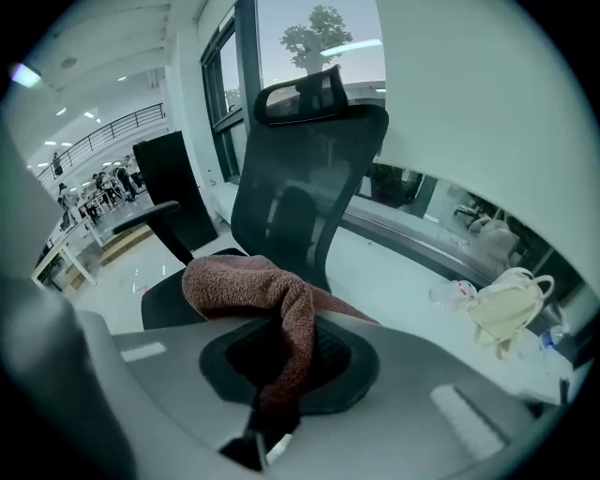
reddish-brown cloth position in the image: [247, 289]
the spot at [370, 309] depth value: 39.2 centimeters
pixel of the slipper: not visible
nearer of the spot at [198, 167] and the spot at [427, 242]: the spot at [427, 242]
